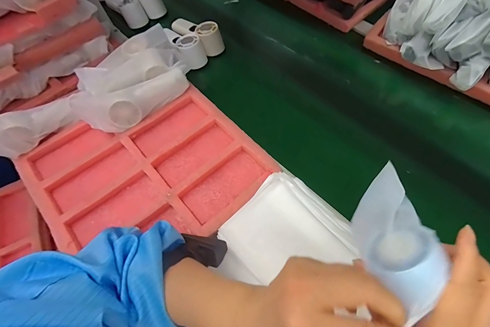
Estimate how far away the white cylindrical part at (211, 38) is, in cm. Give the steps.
Edges: (202, 22), (220, 54)
Actual span ≈ 8.6 cm
Span in pixels = sqrt((220 - 202)^2 + (54 - 22)^2) = 37 px
Focal length ≈ 260 px
Distance from the camera = focal length * actual span / span in pixels = 260 * 8.6 / 37 = 60.4 cm
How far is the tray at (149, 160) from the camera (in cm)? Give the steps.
Edges: (43, 218), (262, 148)
Actual span ≈ 40.2 cm
Span in pixels = sqrt((262 - 43)^2 + (218 - 148)^2) = 230 px
Distance from the camera = focal length * actual span / span in pixels = 260 * 40.2 / 230 = 45.4 cm
